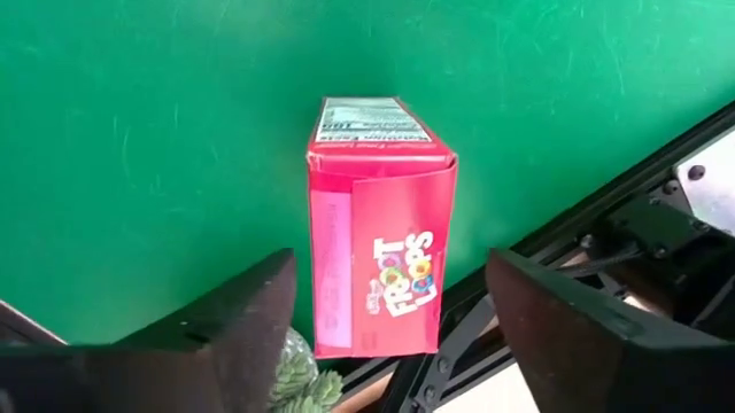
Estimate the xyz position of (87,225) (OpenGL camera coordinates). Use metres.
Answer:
(-0.180, -0.011, -0.240)

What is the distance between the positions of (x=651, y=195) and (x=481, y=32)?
0.453 feet

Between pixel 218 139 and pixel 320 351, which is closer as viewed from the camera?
pixel 320 351

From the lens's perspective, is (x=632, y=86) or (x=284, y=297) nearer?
(x=284, y=297)

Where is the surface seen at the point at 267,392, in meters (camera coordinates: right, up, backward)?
(-0.022, -0.042, -0.084)

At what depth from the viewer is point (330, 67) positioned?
20.5 cm

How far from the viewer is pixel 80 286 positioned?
258mm

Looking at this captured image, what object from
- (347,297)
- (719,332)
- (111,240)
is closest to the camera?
(347,297)

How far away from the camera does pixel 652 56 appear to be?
0.675 feet

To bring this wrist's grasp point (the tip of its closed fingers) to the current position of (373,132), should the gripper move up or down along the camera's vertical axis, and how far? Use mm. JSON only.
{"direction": "up", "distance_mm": 43}

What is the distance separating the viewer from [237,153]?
0.732 ft

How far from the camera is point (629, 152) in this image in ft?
0.744

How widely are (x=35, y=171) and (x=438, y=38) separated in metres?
0.250

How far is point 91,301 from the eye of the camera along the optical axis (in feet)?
0.863

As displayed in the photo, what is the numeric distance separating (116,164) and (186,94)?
0.064m

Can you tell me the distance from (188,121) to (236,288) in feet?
0.559

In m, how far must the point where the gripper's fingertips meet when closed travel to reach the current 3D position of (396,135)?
0.042

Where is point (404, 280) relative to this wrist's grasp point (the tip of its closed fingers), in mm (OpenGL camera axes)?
(1, -3, -5)

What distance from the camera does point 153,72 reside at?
20.5 centimetres

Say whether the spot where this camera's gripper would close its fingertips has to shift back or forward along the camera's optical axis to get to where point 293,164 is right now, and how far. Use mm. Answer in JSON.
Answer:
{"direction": "forward", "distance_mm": 117}

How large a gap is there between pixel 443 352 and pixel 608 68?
19.1 centimetres

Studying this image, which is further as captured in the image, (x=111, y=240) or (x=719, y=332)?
(x=111, y=240)

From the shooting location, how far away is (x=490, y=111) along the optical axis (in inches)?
8.50

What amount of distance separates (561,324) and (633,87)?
200 millimetres

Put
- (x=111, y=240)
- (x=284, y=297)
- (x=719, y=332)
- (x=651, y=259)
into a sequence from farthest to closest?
(x=111, y=240)
(x=651, y=259)
(x=719, y=332)
(x=284, y=297)

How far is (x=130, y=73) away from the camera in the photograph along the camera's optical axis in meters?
0.205

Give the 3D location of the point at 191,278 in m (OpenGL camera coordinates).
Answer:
(-0.120, -0.048, -0.256)
